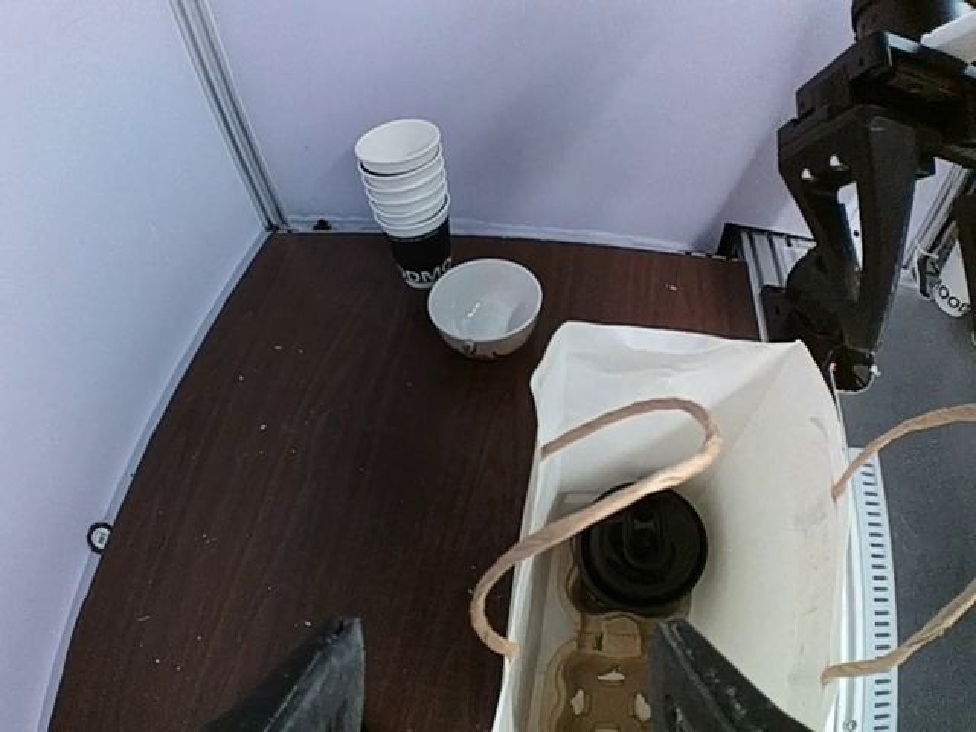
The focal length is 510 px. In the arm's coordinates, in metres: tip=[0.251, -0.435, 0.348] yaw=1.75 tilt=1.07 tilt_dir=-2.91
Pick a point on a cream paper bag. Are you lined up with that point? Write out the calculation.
Cream paper bag: at (767, 593)
Spot straight below the gripper: (544, 695)
Error right in the image ≈ 0.119 m
Error up in the image ≈ 0.034 m
Image right, in the arm's axes = (cos(yaw), sin(yaw)) = (cos(1.75), sin(1.75)) = (-0.178, 0.984)
Image up, in the arm's axes = (-sin(yaw), cos(yaw)) = (-0.984, -0.178)
Move = error right · image right + error up · image up = 0.119 · (-0.178, 0.984) + 0.034 · (-0.984, -0.178) = (-0.055, 0.111) m
Goal = tip + move = (0.251, -0.435) + (-0.055, 0.111) = (0.196, -0.324) m
Length of the move = √((-0.055)² + 0.111²) = 0.124 m
Lined up (within 0.02 m)? 0.124 ≥ 0.02, so no
